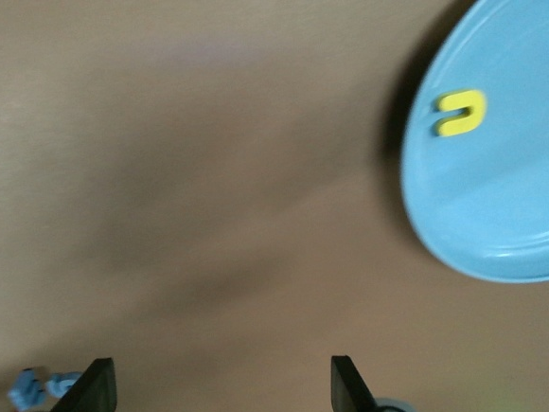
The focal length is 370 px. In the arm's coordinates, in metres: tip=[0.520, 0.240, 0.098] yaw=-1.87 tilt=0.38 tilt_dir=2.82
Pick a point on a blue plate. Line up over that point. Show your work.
Blue plate: pixel (501, 181)
Spot straight below the gripper: (231, 244)
Offset right in the picture ≈ 0.172 m
Offset up in the picture ≈ 0.046 m
Picture right, in the arm's axes = (cos(yaw), sin(yaw)) = (cos(-1.87), sin(-1.87)) = (-0.295, -0.956)
Picture up, in the arm's axes = (-sin(yaw), cos(yaw)) = (0.956, -0.295)
Move = offset right * picture right + offset up * picture up = 0.172 * (-0.295, -0.956) + 0.046 * (0.956, -0.295) = (-0.007, -0.178) m
Target = tip + move = (0.520, 0.240) + (-0.007, -0.178) = (0.513, 0.062) m
Length of the move = sqrt((-0.007)^2 + (-0.178)^2) = 0.178 m
Lined up before moving (within 0.02 m)? 0.178 >= 0.02, so no
